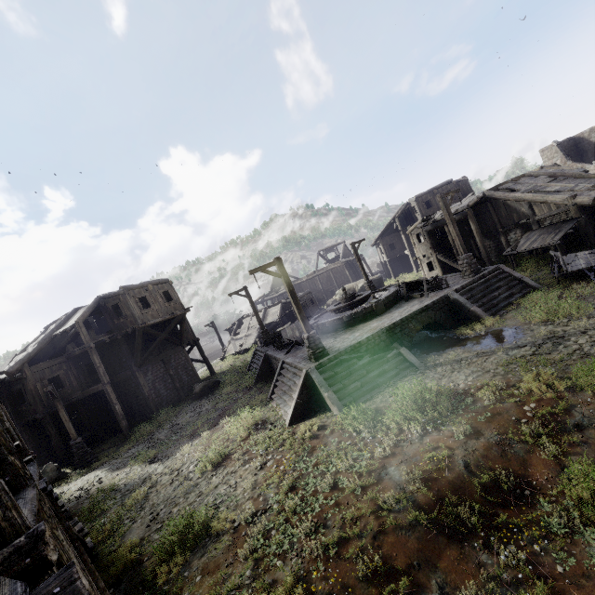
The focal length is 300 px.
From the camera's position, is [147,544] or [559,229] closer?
[147,544]

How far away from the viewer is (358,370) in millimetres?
11953

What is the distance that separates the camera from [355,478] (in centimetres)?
730

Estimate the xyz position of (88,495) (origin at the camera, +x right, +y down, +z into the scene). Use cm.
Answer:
(-862, 820, 1229)

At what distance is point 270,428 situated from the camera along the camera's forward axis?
1195 cm

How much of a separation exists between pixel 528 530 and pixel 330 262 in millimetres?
50159

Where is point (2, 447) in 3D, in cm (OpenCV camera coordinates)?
(-392, 199, 395)

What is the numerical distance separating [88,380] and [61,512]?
60.0ft

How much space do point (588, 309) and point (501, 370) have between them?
4.22 metres

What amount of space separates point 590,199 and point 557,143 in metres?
23.0

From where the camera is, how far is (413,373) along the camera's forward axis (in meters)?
11.4

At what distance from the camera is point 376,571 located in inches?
202

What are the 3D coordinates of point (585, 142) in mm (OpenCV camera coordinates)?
(34305, -18455, 35469)

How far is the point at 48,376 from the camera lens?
19.1 m

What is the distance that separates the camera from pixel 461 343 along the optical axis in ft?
40.2

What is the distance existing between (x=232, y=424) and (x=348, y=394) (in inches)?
203

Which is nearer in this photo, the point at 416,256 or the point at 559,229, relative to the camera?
the point at 559,229

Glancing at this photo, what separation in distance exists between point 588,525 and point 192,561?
7.82 m

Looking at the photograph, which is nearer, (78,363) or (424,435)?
(424,435)

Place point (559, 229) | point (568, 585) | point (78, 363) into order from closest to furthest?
point (568, 585) < point (559, 229) < point (78, 363)

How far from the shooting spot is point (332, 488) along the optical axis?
7.29 meters

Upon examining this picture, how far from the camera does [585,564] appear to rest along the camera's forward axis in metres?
4.36

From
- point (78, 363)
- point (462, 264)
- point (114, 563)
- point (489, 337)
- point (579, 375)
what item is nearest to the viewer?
point (579, 375)
